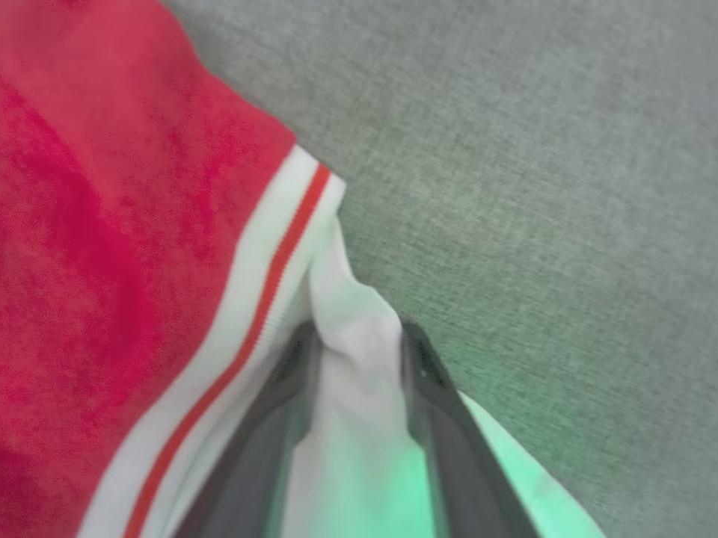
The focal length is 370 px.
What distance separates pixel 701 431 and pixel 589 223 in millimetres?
63

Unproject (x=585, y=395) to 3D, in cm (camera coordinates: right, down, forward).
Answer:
(5.5, 3.1, 8.7)

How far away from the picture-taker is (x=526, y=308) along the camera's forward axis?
8.7 centimetres

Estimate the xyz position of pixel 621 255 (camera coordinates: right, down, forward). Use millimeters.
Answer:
(64, -3, 89)

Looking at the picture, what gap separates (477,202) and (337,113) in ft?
0.127

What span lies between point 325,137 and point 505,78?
0.149ft

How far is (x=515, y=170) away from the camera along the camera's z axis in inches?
3.49

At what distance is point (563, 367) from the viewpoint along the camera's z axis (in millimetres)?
86

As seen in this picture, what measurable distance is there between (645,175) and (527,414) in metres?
0.066

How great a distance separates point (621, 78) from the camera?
0.094 meters

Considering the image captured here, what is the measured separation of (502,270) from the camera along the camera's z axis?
0.087 m

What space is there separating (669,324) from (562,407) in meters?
0.035

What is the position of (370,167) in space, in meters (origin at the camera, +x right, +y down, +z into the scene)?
(0.003, -0.024, 0.088)

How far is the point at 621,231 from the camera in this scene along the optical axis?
9.0cm

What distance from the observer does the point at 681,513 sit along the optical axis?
0.088m

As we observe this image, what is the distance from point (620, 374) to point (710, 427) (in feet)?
0.103

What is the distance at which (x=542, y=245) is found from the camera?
0.088m

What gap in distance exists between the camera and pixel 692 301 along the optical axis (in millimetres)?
90
